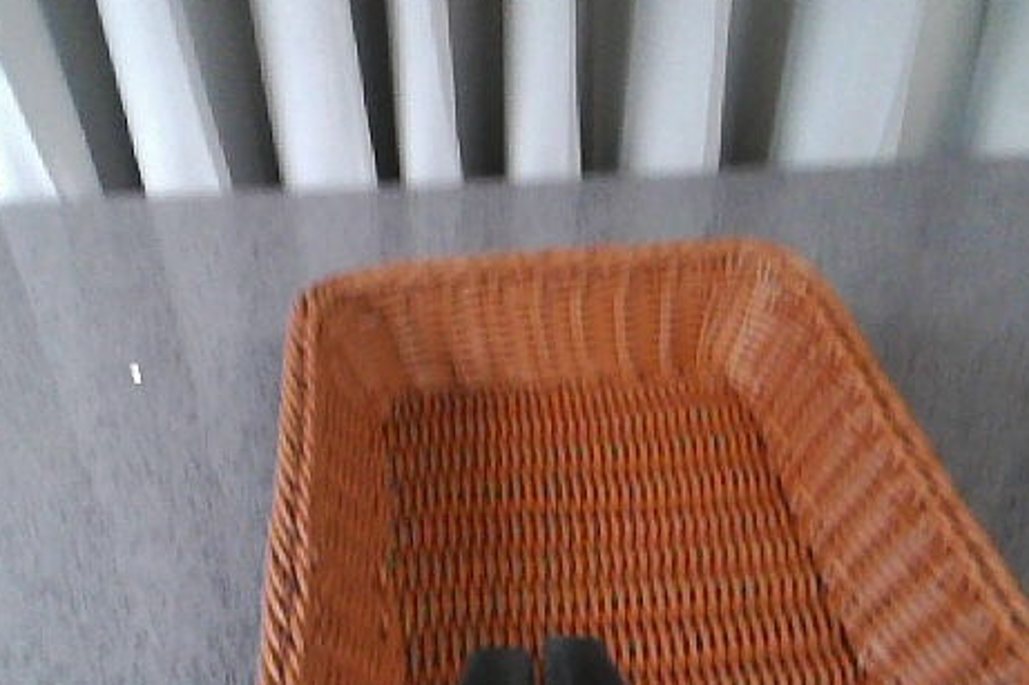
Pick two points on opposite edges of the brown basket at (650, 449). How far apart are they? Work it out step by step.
Real span ≈ 24.4 cm
Edge pixels: (268, 578), (1026, 601)
Apparent span = √((1026 − 268)² + (601 − 578)²) = 758 px
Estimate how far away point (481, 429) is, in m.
0.492
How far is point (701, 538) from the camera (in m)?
0.445
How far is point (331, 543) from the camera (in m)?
0.391
